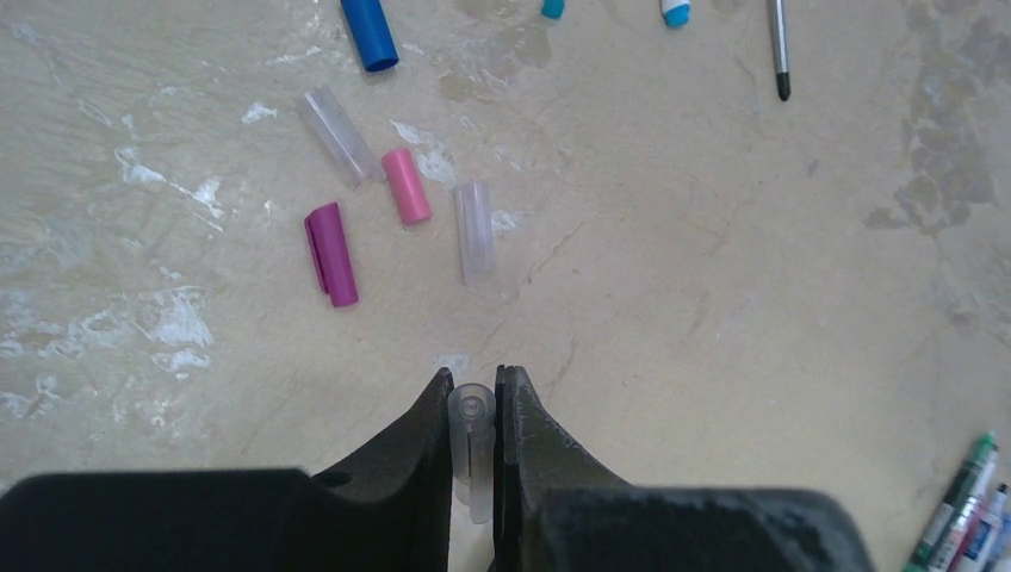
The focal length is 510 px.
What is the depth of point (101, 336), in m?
0.192
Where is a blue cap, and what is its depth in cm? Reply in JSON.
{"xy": [370, 29], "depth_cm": 20.1}
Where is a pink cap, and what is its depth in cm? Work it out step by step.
Pixel: (407, 186)
Edges: (394, 150), (418, 222)
Size in pixels = sqrt((418 - 394)**2 + (222 - 150)**2) = 76 px
Real size ~ 3.1 cm
Depth = focal length * real size / size in pixels = 510 * 3.1 / 76 = 20.8 cm
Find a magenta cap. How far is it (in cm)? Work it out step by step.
Pixel: (332, 253)
Edges: (320, 207), (341, 306)
Size in pixels = sqrt((341 - 320)**2 + (306 - 207)**2) = 101 px
Real size ~ 4.1 cm
Depth = focal length * real size / size in pixels = 510 * 4.1 / 101 = 20.7 cm
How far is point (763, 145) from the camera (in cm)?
27.9
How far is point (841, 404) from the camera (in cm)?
31.2
